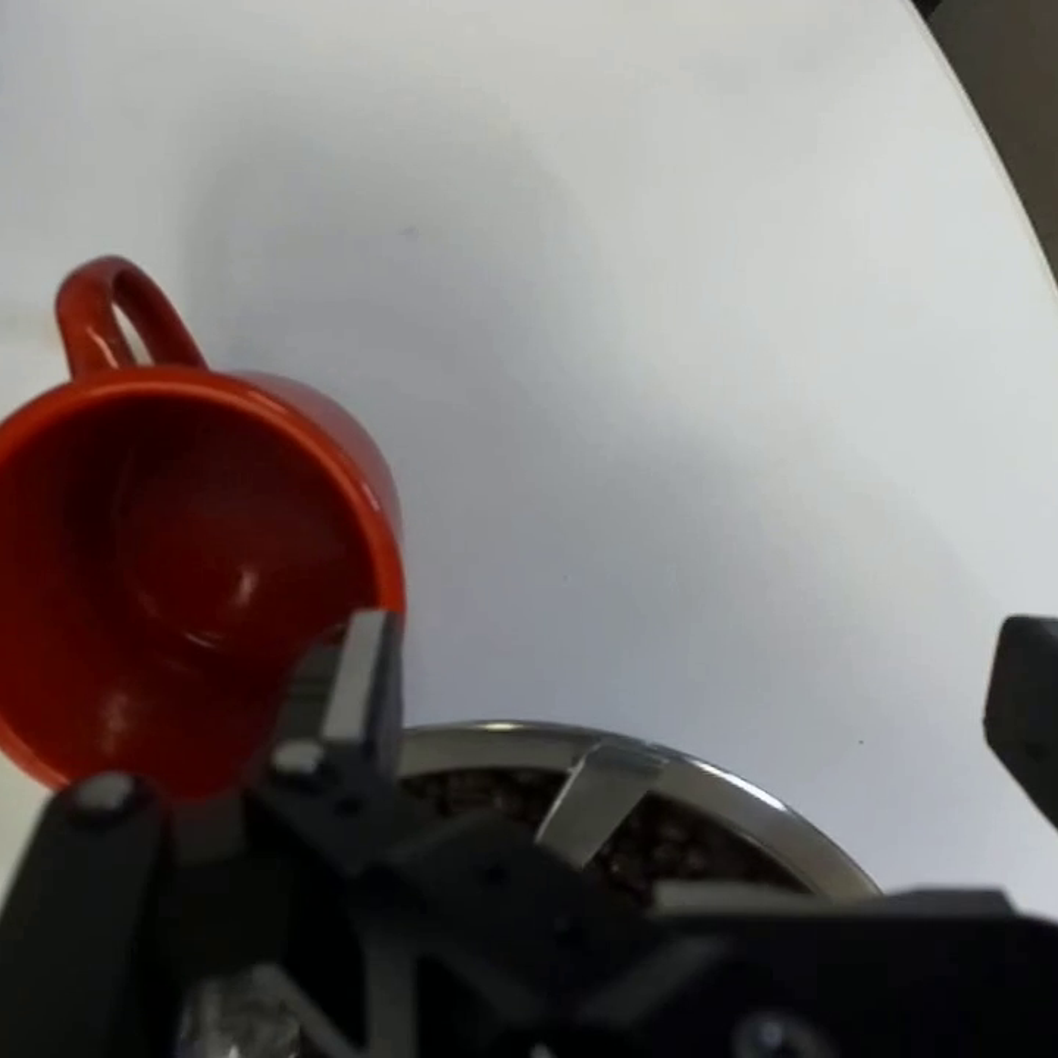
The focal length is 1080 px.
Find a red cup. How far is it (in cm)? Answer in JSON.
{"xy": [165, 573], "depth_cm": 28.7}
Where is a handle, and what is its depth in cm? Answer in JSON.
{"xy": [595, 805], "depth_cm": 28.2}
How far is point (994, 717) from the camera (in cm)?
16.0
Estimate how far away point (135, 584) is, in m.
0.287
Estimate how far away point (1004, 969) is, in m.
0.090
